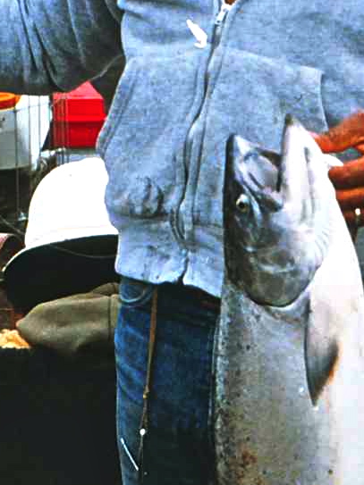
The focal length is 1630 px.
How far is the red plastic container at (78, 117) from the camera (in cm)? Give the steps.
Edge pixels: (85, 83), (85, 152)
True size ~ 24.1 cm
Apparent size = 152 - 83 = 69 px
Depth = focal length * true size / apparent size = 1630 * 24.1 / 69 = 569.3 cm
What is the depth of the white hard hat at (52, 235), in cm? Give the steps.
Edge pixels: (96, 156), (19, 315)
True size ~ 31.4 cm
Apparent size = sqrt((96 - 19)**2 + (315 - 156)**2) = 177 px
Depth = focal length * true size / apparent size = 1630 * 31.4 / 177 = 289.2 cm
